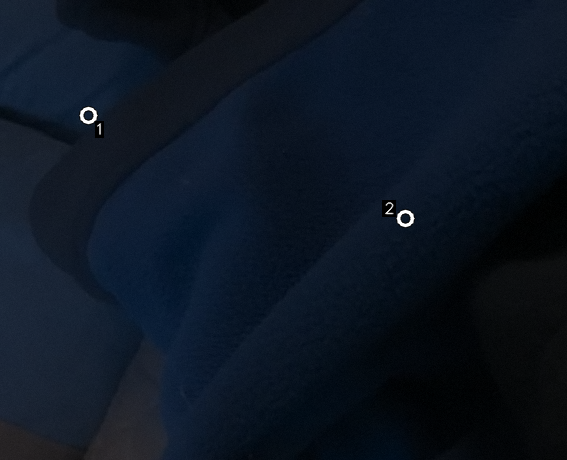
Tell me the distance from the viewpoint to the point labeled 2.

98 mm.

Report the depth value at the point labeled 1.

It's roughly 362 mm from the lens.

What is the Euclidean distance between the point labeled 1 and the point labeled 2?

My estimate is 307 mm.

